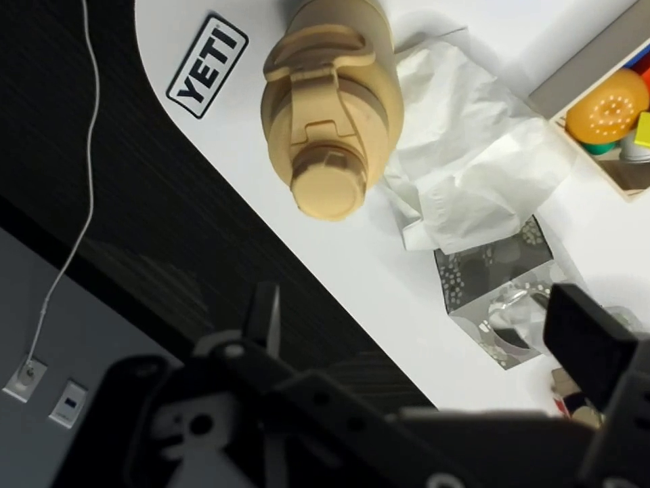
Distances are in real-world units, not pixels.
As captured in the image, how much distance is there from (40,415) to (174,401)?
1.32 metres

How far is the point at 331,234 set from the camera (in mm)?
605

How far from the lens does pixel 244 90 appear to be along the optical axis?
1.657 feet

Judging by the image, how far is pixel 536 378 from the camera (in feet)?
2.53

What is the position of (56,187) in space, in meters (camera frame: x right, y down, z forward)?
(-0.834, -0.176, 1.530)

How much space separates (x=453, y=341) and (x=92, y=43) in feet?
3.77

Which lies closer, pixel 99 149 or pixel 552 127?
pixel 552 127

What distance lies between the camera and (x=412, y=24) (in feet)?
1.55

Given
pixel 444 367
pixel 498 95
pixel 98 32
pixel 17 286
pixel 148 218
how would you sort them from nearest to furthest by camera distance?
pixel 498 95 → pixel 444 367 → pixel 98 32 → pixel 17 286 → pixel 148 218

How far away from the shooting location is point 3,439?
3.592 ft

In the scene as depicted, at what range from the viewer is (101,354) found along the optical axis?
1.43m

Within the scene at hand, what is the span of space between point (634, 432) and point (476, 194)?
45.7 centimetres

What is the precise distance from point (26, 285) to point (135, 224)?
1.156 feet

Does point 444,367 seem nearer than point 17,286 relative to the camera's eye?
Yes

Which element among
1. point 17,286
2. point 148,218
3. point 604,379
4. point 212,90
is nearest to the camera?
point 604,379

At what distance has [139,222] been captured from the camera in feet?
5.16

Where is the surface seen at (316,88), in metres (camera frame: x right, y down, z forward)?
(-0.005, -0.082, 0.262)

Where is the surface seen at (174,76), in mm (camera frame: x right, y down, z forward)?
(-152, -169, 499)

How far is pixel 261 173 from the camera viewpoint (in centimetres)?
56.1

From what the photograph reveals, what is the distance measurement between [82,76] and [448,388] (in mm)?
1222

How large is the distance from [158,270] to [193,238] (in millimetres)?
198

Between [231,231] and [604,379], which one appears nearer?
[604,379]

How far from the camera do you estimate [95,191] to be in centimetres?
151.5
